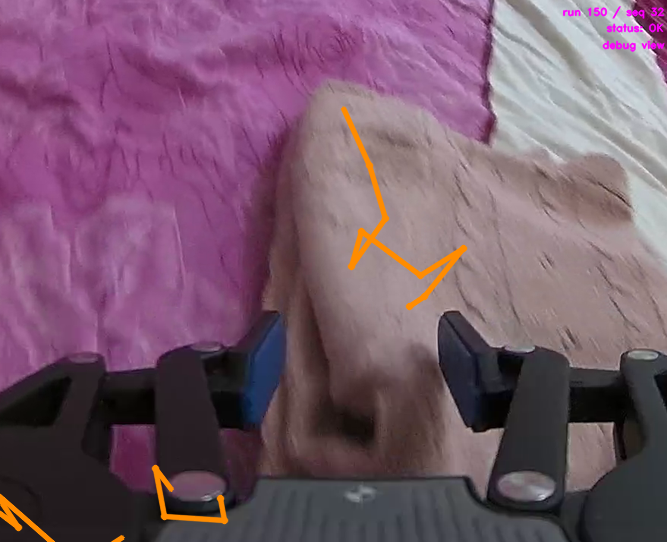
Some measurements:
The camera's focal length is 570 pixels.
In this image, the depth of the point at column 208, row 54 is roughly 29.5 centimeters.
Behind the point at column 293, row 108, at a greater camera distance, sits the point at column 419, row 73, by 6.4 centimeters.
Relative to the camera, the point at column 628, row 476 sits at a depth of 6.1 centimeters.
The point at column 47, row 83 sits 24.4 centimeters from the camera.
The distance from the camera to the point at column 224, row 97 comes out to 28.8 centimeters.
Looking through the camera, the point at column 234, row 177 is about 26.7 centimeters away.
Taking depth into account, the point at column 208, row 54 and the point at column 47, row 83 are 9.4 centimeters apart.
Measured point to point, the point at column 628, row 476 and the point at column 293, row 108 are 29.3 centimeters apart.
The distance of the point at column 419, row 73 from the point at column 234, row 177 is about 18.7 centimeters.
